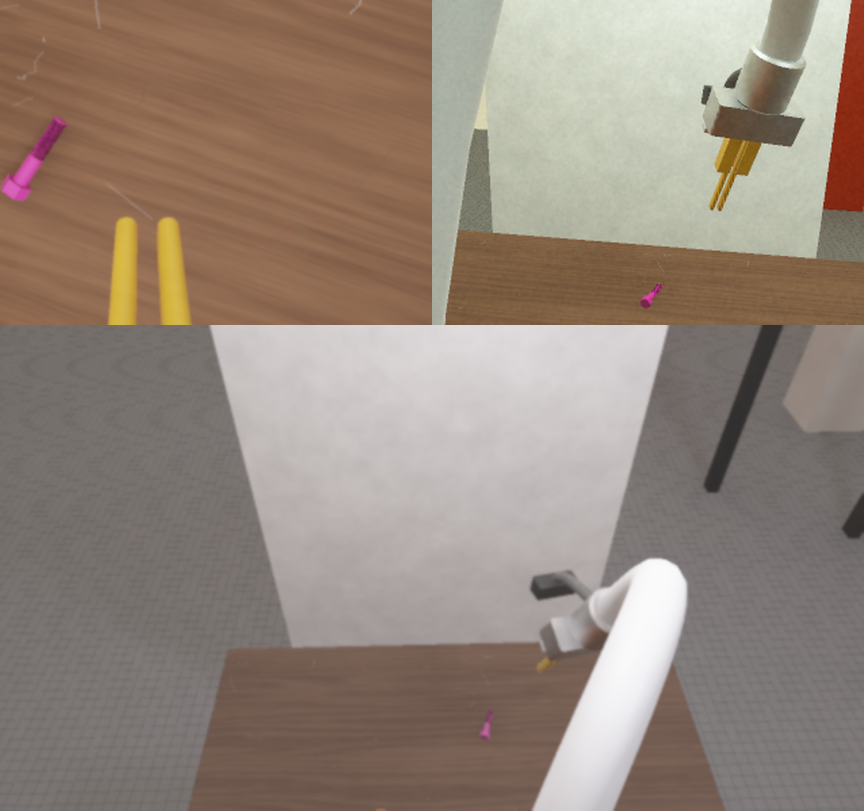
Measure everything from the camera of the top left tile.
**Question:** Distance from the jaw tips to the bolt at x=33, y=162 along the approach axis, in centimetres?
**Answer:** 11

